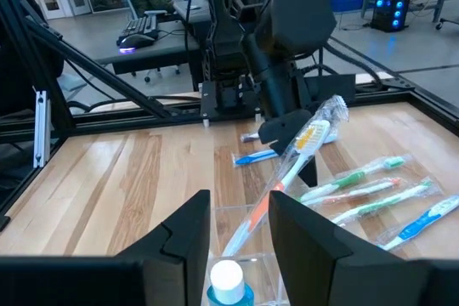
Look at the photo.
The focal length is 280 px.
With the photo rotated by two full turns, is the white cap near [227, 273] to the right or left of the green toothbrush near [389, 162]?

left

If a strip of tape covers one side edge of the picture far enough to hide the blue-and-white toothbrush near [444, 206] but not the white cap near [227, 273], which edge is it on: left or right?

right

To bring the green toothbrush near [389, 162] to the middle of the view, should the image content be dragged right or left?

left

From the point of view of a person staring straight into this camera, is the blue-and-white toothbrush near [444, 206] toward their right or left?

left

